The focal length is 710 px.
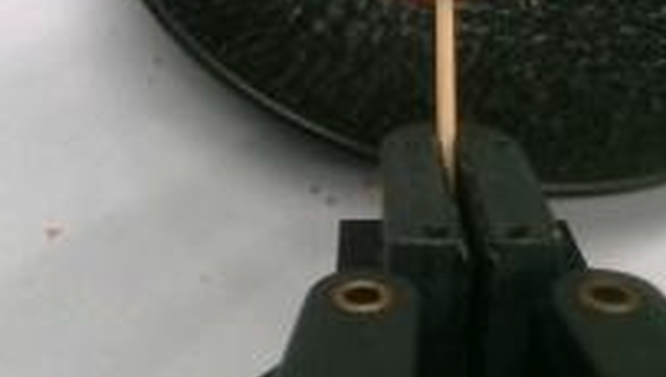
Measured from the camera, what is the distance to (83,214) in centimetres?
16.0

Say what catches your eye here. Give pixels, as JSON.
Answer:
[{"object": "skewer", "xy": [441, 57]}]

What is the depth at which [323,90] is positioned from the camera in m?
0.159

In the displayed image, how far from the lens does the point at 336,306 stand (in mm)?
71

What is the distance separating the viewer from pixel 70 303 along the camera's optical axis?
150 mm

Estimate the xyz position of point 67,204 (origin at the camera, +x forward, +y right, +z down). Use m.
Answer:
(0.160, -0.058, 0.003)

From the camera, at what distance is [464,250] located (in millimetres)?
80

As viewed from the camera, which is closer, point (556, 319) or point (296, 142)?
point (556, 319)

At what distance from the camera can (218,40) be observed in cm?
15.9

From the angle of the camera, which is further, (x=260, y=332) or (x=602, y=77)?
(x=602, y=77)

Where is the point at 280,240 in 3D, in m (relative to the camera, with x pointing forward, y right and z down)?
(0.162, -0.012, 0.012)

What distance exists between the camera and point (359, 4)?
0.183 m

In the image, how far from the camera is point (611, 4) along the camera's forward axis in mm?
197

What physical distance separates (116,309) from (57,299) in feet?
0.040

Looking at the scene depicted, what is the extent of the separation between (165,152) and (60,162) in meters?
0.023

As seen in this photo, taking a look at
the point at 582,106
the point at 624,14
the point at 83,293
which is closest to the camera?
the point at 83,293

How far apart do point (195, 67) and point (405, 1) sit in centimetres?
5.8

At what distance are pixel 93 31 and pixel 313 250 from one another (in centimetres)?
8.2
